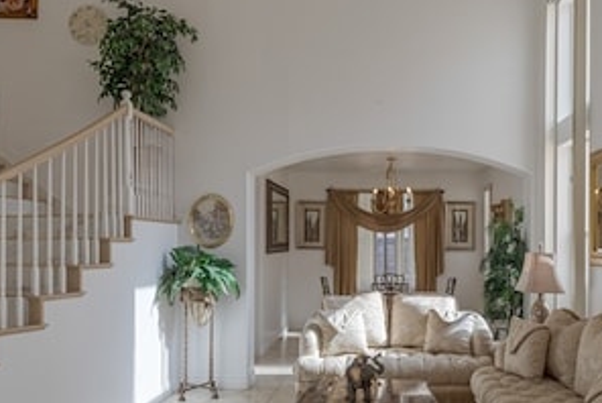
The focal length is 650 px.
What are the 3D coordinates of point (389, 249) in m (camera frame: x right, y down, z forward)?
(1.61, 0.86, 11.43)

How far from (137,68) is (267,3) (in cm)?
150

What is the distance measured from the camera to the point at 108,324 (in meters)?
5.23

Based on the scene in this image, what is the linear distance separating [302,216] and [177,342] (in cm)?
494

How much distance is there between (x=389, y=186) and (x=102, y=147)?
588 cm

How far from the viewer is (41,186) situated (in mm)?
6991

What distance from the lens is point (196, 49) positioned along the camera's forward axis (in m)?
6.95

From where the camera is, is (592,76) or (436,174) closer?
(592,76)

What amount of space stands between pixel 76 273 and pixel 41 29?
11.4 feet

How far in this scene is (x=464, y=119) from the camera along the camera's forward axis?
21.7 feet

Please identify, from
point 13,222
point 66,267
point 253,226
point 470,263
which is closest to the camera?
point 66,267

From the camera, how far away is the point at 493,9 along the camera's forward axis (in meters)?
6.58

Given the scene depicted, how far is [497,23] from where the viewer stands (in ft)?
21.6

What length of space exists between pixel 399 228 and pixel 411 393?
281 inches

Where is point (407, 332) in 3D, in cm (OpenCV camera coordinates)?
(104, 126, 610)

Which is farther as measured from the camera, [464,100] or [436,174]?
[436,174]

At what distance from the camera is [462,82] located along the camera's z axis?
6.63 meters

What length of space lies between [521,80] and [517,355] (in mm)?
3129

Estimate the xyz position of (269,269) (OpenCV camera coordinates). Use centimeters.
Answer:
(-42, 100, 944)

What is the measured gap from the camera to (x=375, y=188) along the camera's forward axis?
37.4 feet

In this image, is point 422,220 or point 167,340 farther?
point 422,220

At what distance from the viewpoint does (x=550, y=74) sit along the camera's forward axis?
20.5 feet

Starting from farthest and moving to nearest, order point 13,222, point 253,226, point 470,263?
point 470,263
point 253,226
point 13,222
